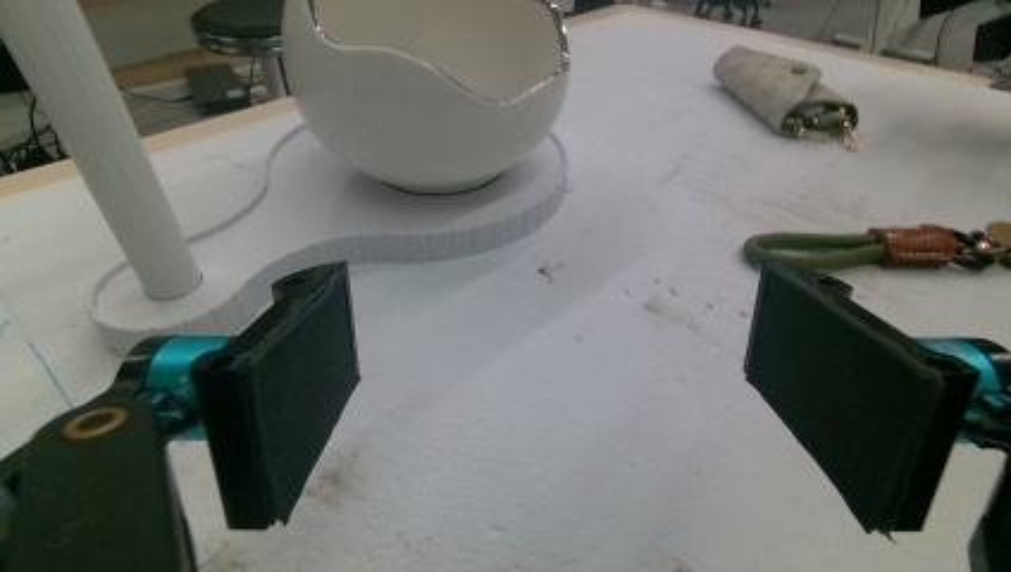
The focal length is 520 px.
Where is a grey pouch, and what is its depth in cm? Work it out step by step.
Pixel: (773, 82)
Edge pixels: (718, 80), (857, 113)
Apparent size = √((857 - 718)² + (113 - 80)²) = 143 px
Physical size ≈ 10.6 cm
Distance from the camera = focal length · physical size / apparent size = 520 · 10.6 / 143 = 38.5 cm
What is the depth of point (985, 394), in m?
0.073
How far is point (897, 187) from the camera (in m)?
0.319
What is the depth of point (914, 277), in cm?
24.4
